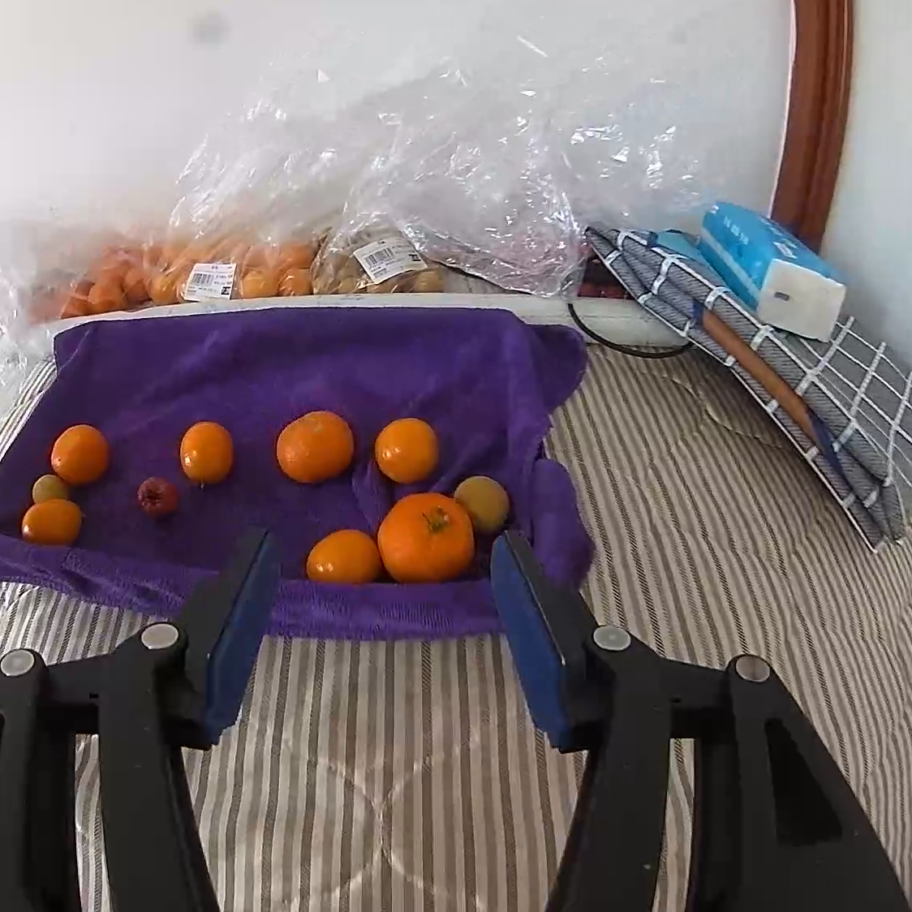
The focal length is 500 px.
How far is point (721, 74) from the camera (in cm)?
34.6
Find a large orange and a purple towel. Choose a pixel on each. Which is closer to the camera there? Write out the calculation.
Large orange: at (426, 536), depth: about 20.6 cm
Purple towel: at (294, 364), depth: about 34.3 cm
Compare the depths: 20.6 < 34.3
Closer to the camera: large orange
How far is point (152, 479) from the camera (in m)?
0.266
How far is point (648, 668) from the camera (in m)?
0.066
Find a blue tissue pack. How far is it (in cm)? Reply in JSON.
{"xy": [767, 266], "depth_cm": 28.5}
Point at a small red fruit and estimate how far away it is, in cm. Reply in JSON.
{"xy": [156, 496], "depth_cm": 25.9}
